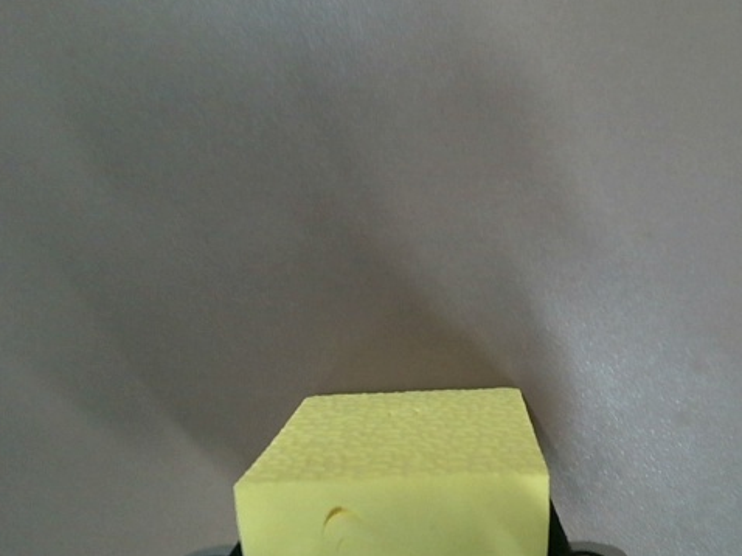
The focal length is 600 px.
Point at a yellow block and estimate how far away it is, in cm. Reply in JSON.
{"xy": [393, 511], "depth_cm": 11.2}
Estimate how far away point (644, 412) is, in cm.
16.9
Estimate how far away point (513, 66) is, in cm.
15.9
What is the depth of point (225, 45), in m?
0.16
